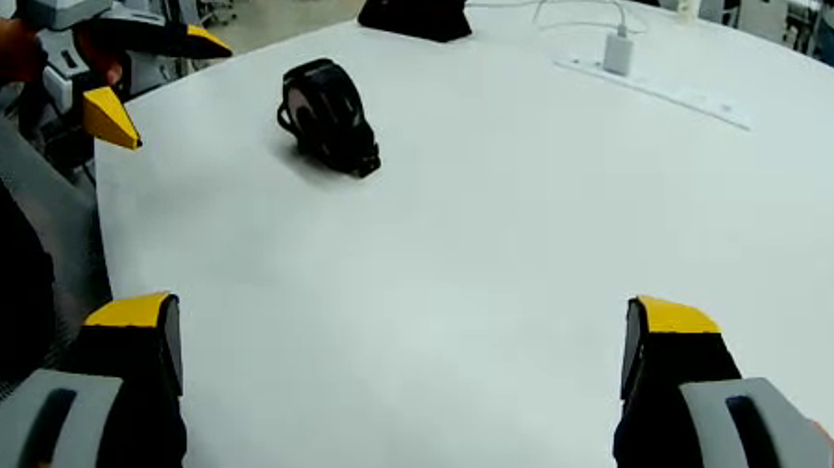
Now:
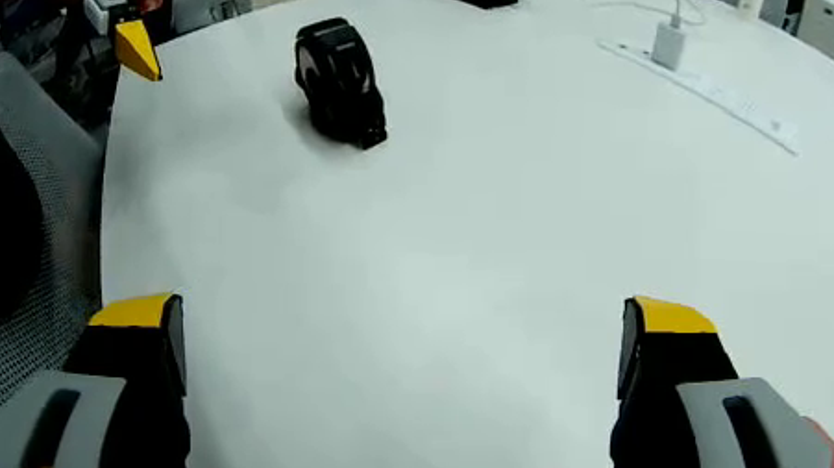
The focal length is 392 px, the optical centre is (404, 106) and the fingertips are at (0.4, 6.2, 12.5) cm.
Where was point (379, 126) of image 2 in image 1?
[372, 154]
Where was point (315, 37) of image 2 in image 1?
[306, 78]
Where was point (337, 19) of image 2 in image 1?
[322, 60]
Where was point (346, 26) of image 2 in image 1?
[332, 65]
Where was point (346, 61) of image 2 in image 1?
[338, 97]
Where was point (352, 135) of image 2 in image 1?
[348, 166]
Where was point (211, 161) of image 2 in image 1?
[212, 207]
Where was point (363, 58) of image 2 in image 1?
[352, 92]
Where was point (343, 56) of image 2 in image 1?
[334, 92]
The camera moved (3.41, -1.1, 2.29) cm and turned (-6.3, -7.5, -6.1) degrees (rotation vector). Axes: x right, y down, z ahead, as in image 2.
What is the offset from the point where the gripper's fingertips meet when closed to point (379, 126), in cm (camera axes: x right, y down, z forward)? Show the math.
Same point in image 1: (372, 154)
Lens distortion: small
Without the rotation = (372, 154) rotated by (6.3, 7.5, 6.1) degrees = (421, 110)
Shift in x = 421 − 379 = 42 px
Pixels from centre = 421 − 404 = 17 px
Depth = (focal length × move right − pixels from centre × move ahead) ÷ shift = (392 × 3.41 − 17 × 2.29) ÷ 42 = (1336.72 − 38.93) ÷ 42 = 1297.79 ÷ 42 = 30.9 cm
Right of the camera = (x − centre x) × depth ÷ focal length = (379 − 404) × 30.9 ÷ 392 = -2.0 cm
Down from the camera = (y − centre y) × depth ÷ focal length = (126 − 106) × 30.9 ÷ 392 = 1.6 cm
Offset = (right, down, depth) − fingertips = (-2.0, 1.6, 30.9) − (0.4, 6.2, 12.5) = (-2.4, -4.6, 18.4) cm
Between the fingers? no
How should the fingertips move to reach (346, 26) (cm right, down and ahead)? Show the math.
Same point in image 1: (332, 65)
Lens distortion: small
Without the rotation = (332, 65) rotated by (6.3, 7.5, 6.1) degrees = (390, 17)
Shift in x = 390 − 346 = 44 px
Pixels from centre = 390 − 404 = -14 px
Depth = (focal length × move right − pixels from centre × move ahead) ÷ shift = (392 × 3.41 − (-14) × 2.29) ÷ 44 = (1336.72 − (-32.06)) ÷ 44 = 1368.78 ÷ 44 = 31.1 cm
Right of the camera ≈ -4.7 cm
Down from the camera ≈ -6.5 cm
Offset = (right, down, depth) − fingertips = (-4.7, -6.5, 31.1) − (0.4, 6.2, 12.5) = (-5.1, -12.7, 18.6) cm
Between the fingers? no
